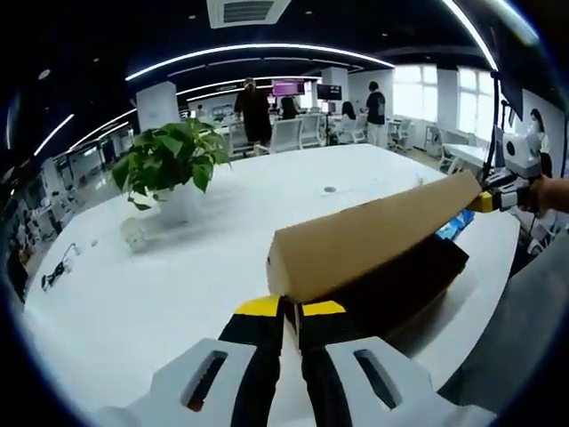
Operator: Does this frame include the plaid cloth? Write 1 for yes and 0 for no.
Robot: 0
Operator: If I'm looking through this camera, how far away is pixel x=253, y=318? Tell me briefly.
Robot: Pixel x=253, y=318 lies at roughly 8.1 centimetres from the camera.
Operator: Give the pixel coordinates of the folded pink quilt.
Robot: I can't tell, because I don't see any folded pink quilt.
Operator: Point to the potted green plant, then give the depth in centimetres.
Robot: x=166, y=161, 36.1 centimetres
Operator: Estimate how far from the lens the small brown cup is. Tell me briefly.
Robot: This photo doesn't show any small brown cup.
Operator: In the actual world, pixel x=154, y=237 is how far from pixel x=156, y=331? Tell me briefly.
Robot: Straight-line distance, pixel x=154, y=237 to pixel x=156, y=331: 31.3 centimetres.
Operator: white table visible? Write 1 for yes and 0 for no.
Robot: 1
